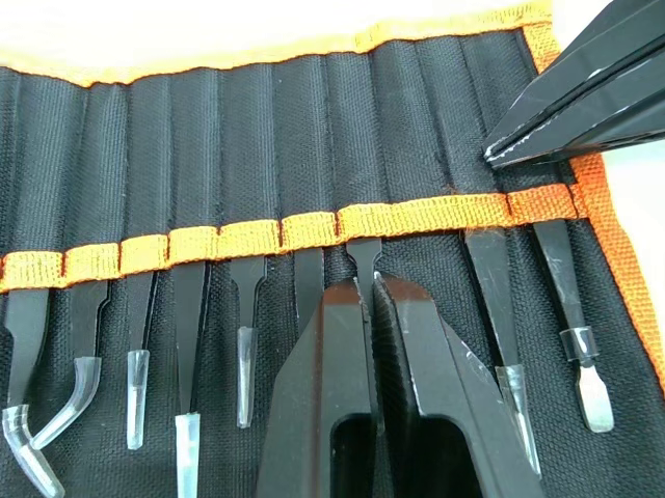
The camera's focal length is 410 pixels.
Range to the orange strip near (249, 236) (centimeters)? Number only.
11.4
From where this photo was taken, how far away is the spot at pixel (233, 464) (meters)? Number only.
0.099
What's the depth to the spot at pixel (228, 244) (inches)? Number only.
4.5
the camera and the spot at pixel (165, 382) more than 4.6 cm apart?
yes
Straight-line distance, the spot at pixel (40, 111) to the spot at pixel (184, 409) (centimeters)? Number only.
10.9
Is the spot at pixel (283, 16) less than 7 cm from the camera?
no
